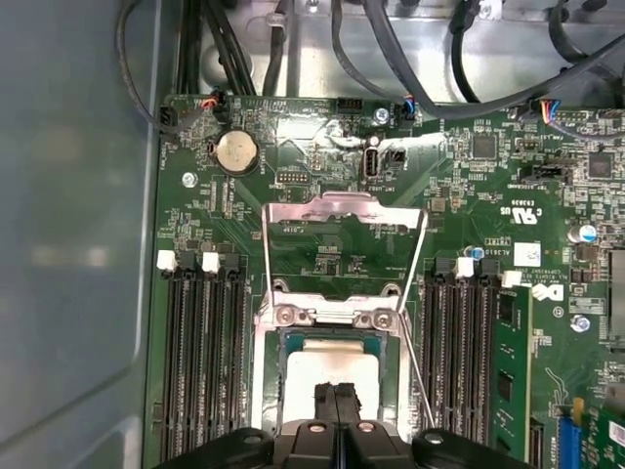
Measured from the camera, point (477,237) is 191 mm away.
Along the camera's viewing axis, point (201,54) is 213 mm out.
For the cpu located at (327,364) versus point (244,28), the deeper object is point (244,28).
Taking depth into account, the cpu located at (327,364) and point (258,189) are 91 mm apart.
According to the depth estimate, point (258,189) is 193 mm from the camera.
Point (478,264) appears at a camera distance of 176 mm.
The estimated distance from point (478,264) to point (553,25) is 120 mm.
